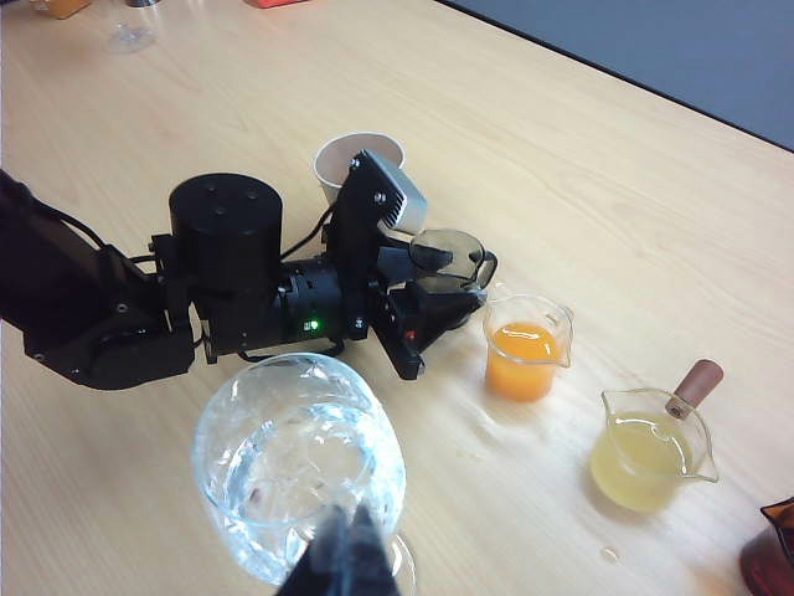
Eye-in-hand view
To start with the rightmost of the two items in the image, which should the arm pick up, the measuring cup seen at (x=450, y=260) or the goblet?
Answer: The measuring cup
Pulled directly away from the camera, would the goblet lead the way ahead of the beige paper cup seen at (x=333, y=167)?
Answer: No
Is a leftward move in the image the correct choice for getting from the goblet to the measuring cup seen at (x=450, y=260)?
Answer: No
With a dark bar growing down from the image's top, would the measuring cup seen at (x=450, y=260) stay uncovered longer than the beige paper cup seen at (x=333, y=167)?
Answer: Yes
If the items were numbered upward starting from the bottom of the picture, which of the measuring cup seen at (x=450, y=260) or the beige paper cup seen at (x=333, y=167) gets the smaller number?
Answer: The measuring cup
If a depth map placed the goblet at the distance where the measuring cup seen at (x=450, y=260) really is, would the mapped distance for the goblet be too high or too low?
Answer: Too high
